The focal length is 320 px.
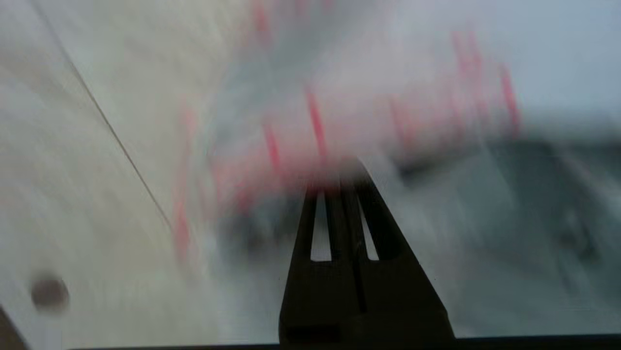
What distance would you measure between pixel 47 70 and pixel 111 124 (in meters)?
0.10

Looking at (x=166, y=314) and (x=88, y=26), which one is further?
(x=166, y=314)

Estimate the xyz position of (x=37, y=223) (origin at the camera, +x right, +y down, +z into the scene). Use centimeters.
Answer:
(-39.4, 6.5, 44.4)

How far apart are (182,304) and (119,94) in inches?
11.94

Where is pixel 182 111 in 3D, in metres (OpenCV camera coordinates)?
(-0.169, -0.088, 0.410)

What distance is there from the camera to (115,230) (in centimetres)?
44.0

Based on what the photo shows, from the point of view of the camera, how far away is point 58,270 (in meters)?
0.45

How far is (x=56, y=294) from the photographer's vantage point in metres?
0.46

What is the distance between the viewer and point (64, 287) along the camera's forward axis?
0.46m

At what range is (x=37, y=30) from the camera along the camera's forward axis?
39.8 cm

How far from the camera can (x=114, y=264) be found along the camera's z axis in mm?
447

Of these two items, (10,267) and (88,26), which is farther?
(10,267)

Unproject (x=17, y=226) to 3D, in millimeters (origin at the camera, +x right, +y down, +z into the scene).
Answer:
(-424, 69, 446)

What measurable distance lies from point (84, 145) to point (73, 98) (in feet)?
0.20

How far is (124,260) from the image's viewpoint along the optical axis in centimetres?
44.6

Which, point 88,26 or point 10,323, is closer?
point 88,26

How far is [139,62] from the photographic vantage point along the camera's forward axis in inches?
15.84

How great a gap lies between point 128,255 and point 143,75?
25.1 centimetres

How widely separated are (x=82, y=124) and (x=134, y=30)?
0.472 feet

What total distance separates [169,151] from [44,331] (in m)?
0.35

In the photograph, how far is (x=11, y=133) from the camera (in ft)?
1.39
